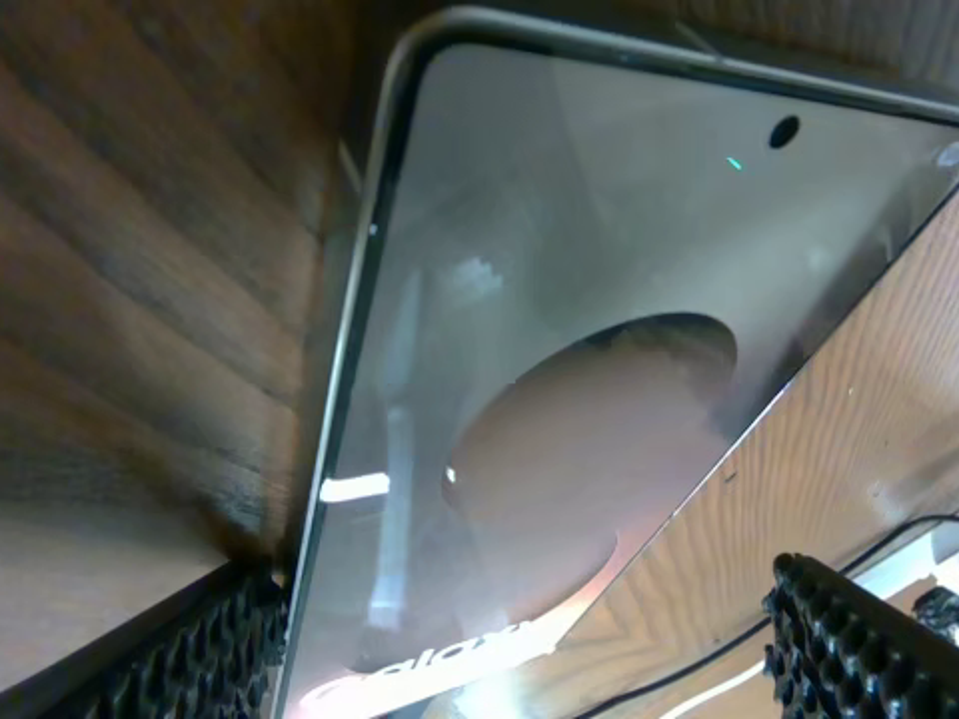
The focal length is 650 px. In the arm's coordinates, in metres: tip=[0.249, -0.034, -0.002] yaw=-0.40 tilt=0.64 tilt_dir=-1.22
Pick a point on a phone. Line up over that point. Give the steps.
Phone: at (646, 200)
Where the gripper would land: (484, 529)
Error right in the picture ≈ 0.019 m
Error up in the picture ≈ 0.057 m
Picture right, in the arm's axes = (cos(yaw), sin(yaw)) = (cos(-0.40), sin(-0.40)) = (0.921, -0.389)
Picture up, in the arm's axes = (-sin(yaw), cos(yaw)) = (0.389, 0.921)
Move = error right × picture right + error up × picture up = 0.019 × (0.921, -0.389) + 0.057 × (0.389, 0.921) = (0.040, 0.045) m
Goal = tip + move = (0.249, -0.034) + (0.040, 0.045) = (0.289, 0.011) m
Length of the move = √(0.040² + 0.045²) = 0.060 m
Already lined up (within 0.02 m)? 0.060 ≥ 0.02, so no
